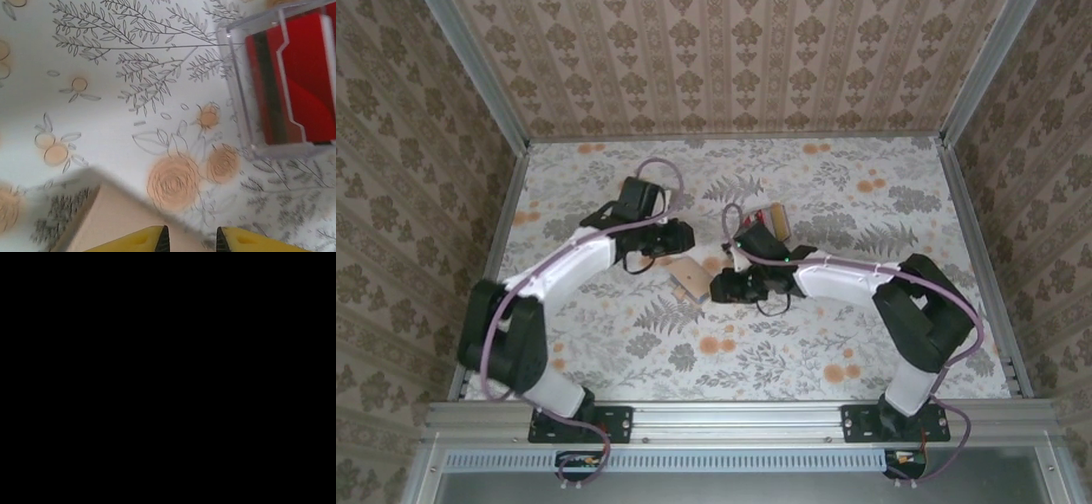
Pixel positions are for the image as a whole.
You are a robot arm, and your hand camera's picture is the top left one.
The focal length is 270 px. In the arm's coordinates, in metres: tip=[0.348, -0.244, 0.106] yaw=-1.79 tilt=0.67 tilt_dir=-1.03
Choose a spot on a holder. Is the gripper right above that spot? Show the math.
Holder: pixel (118, 223)
Spot straight below the gripper: (123, 192)
Offset right in the picture ≈ -0.006 m
Offset up in the picture ≈ -0.017 m
Picture right, in the arm's axes = (cos(yaw), sin(yaw)) = (cos(-1.79), sin(-1.79)) = (-0.217, -0.976)
Picture up, in the arm's axes = (-sin(yaw), cos(yaw)) = (0.976, -0.217)
Move = offset right · picture right + offset up · picture up = -0.006 · (-0.217, -0.976) + (-0.017) · (0.976, -0.217) = (-0.015, 0.010) m
New position = tip + move = (0.348, -0.244) + (-0.015, 0.010) = (0.333, -0.234) m
Length of the move = √((-0.015)² + 0.010²) = 0.018 m
Lined up (within 0.02 m)? 0.018 < 0.02, so yes
